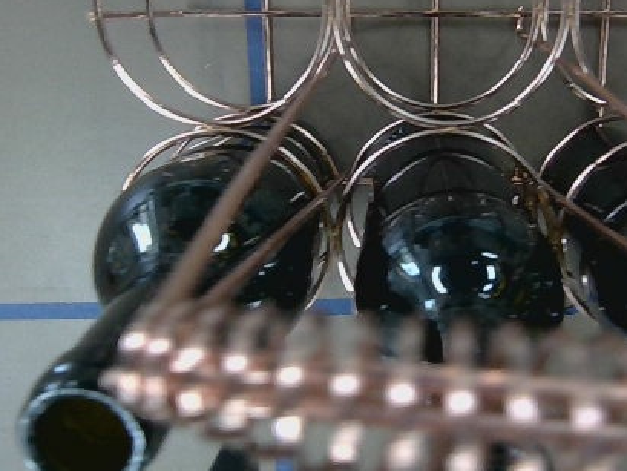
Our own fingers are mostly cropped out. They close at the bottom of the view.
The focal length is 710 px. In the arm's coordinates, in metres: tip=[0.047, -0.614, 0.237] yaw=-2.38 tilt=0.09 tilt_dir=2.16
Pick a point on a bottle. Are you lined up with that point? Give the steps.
Bottle: at (82, 438)
Where the gripper would land: (448, 463)
Offset right in the picture ≈ -0.076 m
Offset up in the picture ≈ 0.014 m
Picture right, in the arm's axes = (cos(yaw), sin(yaw)) = (cos(-2.38), sin(-2.38)) = (-0.724, -0.690)
Picture up, in the arm's axes = (-sin(yaw), cos(yaw)) = (0.690, -0.724)
Move = offset right × picture right + offset up × picture up = -0.076 × (-0.724, -0.690) + 0.014 × (0.690, -0.724) = (0.065, 0.042) m
Target = tip + move = (0.047, -0.614) + (0.065, 0.042) = (0.112, -0.572) m
Distance to move = √(0.065² + 0.042²) = 0.077 m
Lined up (within 0.02 m)? 0.077 ≥ 0.02, so no
